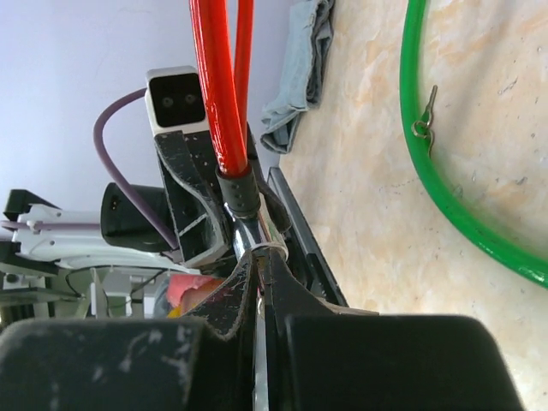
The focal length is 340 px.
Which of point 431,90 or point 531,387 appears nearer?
point 531,387

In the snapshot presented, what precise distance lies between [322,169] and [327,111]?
80 millimetres

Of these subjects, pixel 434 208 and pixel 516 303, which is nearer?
pixel 516 303

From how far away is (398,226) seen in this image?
27.4 cm

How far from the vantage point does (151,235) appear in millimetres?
330

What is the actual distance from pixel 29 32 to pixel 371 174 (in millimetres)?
674

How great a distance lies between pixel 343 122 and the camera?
0.403 metres

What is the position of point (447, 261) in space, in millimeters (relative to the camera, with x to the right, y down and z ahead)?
(113, 35, 217)

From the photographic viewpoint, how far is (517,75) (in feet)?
0.581

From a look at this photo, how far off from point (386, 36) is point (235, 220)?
0.864 ft

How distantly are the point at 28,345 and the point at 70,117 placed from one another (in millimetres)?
783

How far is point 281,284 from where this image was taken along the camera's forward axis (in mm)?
98

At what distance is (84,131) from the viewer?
2.286ft

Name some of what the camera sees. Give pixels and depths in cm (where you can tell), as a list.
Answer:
- red cable (214, 94)
- small key (425, 111): 24.9 cm
- green cable lock (419, 154)

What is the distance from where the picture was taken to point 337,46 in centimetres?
43.9

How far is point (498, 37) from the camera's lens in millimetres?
191

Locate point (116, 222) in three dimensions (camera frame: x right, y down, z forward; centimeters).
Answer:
(-15.4, 1.3, 32.6)

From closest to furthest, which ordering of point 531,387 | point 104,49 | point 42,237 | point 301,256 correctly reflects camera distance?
point 531,387 → point 42,237 → point 301,256 → point 104,49
